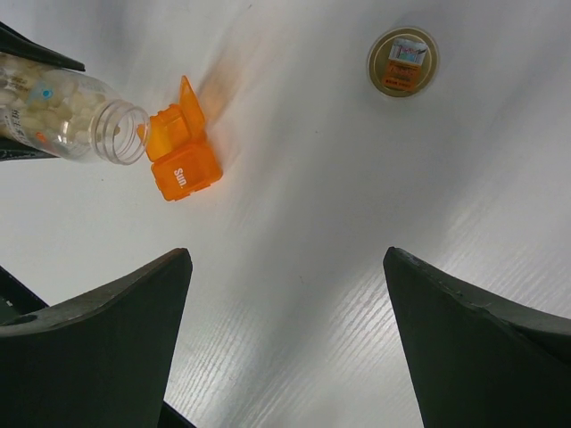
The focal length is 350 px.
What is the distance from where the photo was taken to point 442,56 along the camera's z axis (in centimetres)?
19.8

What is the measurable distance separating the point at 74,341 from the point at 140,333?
0.103ft

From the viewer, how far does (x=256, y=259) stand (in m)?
0.256

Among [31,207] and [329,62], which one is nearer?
[329,62]

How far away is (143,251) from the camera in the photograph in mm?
287

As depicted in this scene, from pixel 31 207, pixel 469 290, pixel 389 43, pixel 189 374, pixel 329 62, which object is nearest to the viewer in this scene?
pixel 469 290

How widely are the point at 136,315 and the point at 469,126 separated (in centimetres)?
19.6

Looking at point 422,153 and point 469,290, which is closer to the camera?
point 469,290

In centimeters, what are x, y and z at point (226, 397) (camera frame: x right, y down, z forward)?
(-5.3, 15.1, 28.9)

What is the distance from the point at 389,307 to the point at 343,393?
0.257 ft

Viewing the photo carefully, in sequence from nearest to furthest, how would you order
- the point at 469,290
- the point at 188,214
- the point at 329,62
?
the point at 469,290 < the point at 329,62 < the point at 188,214

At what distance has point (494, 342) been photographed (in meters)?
0.070

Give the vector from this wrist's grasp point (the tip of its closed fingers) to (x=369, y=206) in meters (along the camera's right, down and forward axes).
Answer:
(0.053, -0.023, 0.075)

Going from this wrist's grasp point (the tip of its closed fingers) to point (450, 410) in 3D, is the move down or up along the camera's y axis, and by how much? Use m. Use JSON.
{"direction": "down", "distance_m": 0.034}

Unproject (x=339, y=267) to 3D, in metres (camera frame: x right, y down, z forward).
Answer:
(0.034, 0.035, 0.238)

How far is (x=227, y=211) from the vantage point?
0.841 ft

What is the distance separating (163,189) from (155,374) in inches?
6.06

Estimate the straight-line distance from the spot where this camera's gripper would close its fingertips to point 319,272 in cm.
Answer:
9.9

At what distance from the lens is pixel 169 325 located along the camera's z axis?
0.123 m

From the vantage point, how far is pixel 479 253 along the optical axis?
21.0cm

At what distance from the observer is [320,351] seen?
0.254m

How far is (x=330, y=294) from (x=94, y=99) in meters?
0.190

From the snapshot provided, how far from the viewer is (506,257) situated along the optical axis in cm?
20.6

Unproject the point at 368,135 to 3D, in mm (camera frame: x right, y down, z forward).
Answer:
(49, -51, 217)

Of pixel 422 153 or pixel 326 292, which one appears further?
pixel 326 292

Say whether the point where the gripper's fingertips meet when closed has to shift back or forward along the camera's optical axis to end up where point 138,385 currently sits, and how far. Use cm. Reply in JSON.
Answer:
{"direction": "back", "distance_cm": 5.0}

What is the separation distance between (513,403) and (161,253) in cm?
26.0
